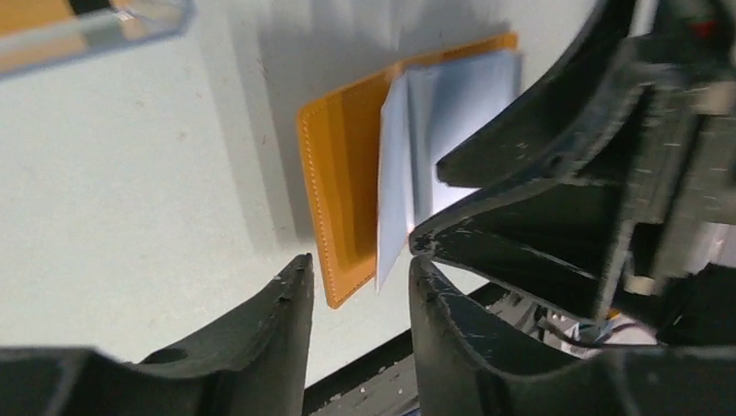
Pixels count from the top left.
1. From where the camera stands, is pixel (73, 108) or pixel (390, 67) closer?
pixel (73, 108)
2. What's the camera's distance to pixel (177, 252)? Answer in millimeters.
approx. 207 mm
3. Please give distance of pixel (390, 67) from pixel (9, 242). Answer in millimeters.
approx. 173 mm
